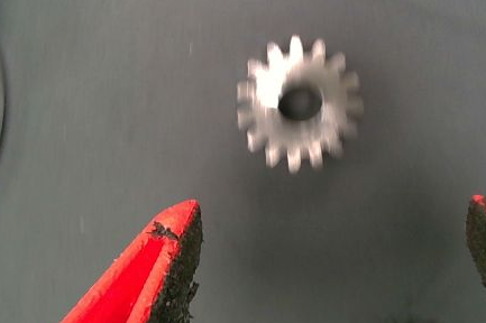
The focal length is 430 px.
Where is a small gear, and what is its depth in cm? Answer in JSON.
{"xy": [300, 102], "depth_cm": 17.4}
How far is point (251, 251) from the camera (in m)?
0.179
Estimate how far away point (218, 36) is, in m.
0.166
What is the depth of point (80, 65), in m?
0.160
